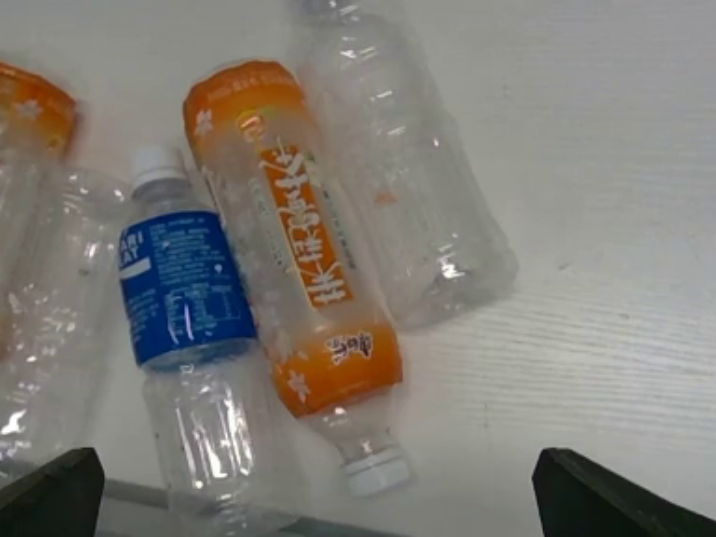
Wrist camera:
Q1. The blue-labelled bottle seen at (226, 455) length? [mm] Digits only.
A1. 202

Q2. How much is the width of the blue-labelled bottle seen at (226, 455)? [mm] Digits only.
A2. 60

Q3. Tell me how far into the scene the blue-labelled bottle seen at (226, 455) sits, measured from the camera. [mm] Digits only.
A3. 379

